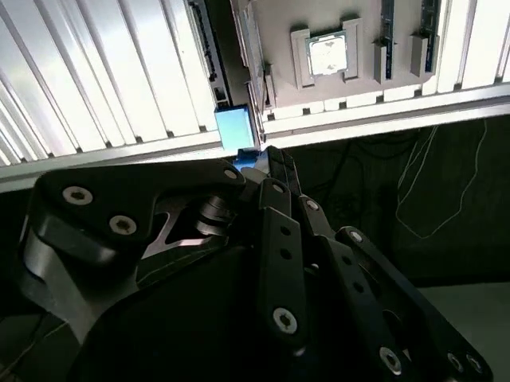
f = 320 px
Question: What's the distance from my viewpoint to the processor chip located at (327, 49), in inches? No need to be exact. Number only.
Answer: 12

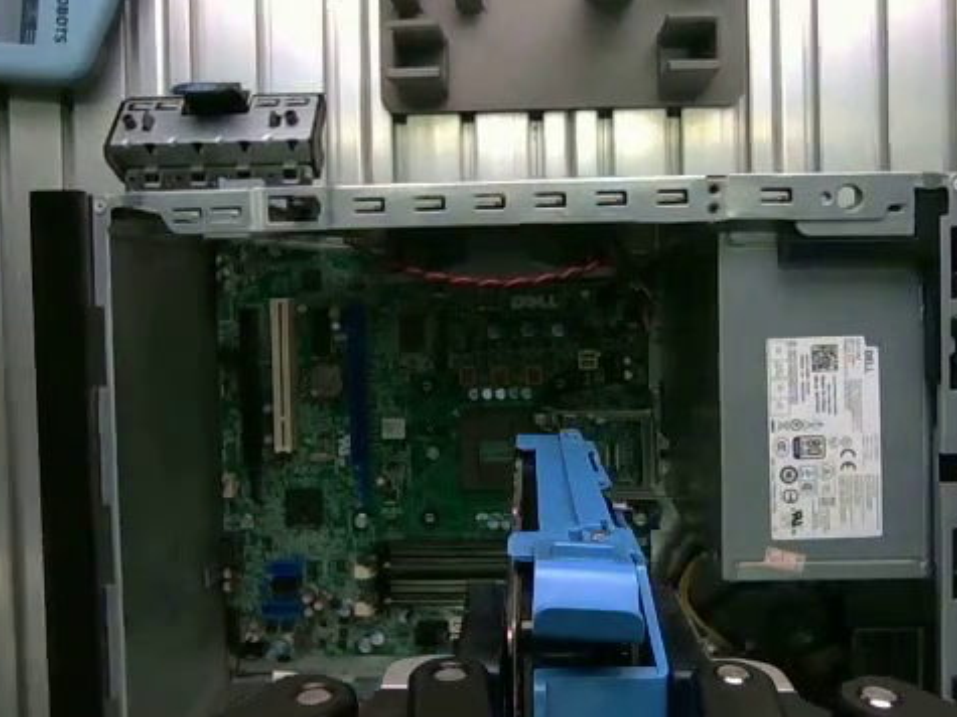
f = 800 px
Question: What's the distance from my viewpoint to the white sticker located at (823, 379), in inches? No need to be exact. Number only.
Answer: 12

